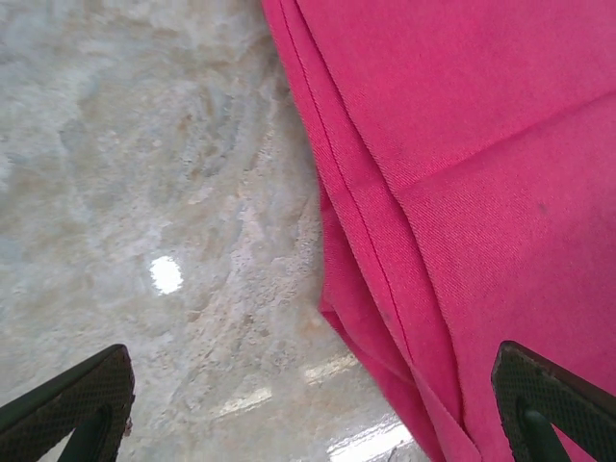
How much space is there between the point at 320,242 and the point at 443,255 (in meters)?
0.077

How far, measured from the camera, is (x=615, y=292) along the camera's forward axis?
9.44 inches

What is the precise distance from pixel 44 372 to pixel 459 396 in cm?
25.1

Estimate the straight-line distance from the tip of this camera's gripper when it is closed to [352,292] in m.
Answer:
0.133

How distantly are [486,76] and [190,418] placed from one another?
29.1cm

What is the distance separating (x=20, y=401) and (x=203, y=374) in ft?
0.596

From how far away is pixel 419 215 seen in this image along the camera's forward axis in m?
0.216

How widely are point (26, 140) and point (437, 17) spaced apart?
27.8 cm

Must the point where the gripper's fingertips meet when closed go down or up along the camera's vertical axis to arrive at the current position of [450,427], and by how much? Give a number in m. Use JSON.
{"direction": "down", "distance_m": 0.074}

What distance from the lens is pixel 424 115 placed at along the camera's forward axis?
0.769ft

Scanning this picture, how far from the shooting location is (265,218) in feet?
0.807

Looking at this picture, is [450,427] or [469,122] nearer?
[450,427]

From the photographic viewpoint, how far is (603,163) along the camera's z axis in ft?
0.776

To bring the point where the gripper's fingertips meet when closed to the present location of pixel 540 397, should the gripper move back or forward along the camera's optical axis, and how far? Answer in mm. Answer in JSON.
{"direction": "back", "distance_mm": 20}

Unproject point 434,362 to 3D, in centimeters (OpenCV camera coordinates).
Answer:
(7.3, 7.3, 21.4)

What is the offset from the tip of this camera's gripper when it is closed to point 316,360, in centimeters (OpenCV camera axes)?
(0.4, 4.8, 14.8)

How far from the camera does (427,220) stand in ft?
0.709

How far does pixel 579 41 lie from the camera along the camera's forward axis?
0.254 meters

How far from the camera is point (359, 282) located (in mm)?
225

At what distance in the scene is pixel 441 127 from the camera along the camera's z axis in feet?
0.768

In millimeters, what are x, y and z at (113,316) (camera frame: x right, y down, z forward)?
(-122, 51, 235)

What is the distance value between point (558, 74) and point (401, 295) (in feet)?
0.609

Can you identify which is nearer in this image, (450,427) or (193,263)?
(450,427)

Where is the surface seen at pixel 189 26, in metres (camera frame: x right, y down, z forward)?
(-0.079, -0.139, 0.250)
